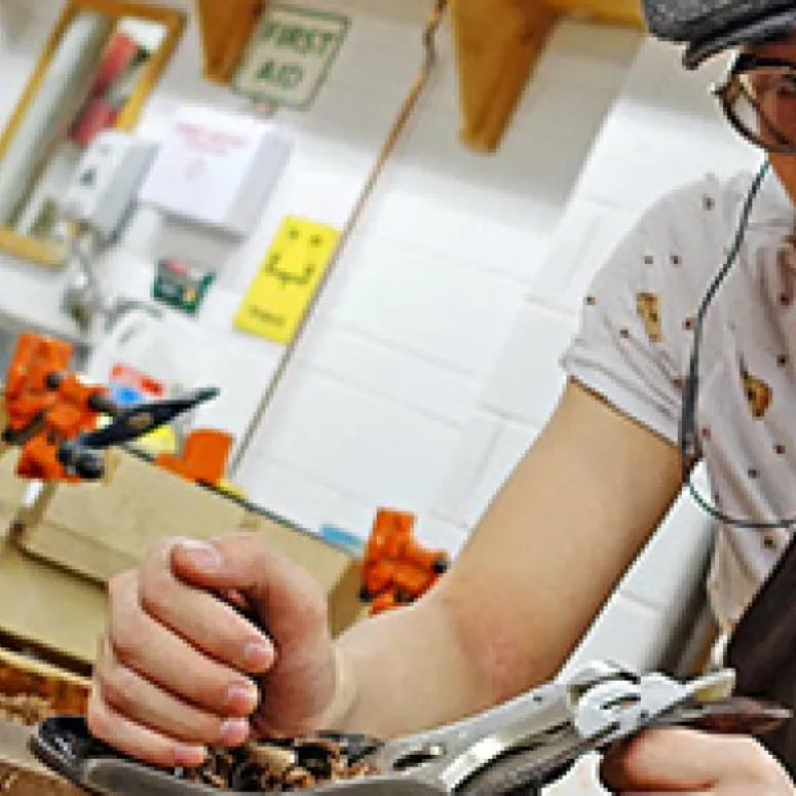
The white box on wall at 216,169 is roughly 28 cm across.
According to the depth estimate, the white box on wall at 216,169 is 345 cm from the camera.
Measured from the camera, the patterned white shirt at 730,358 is 192 cm away.
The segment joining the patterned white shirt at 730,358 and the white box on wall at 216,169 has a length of 170 cm.
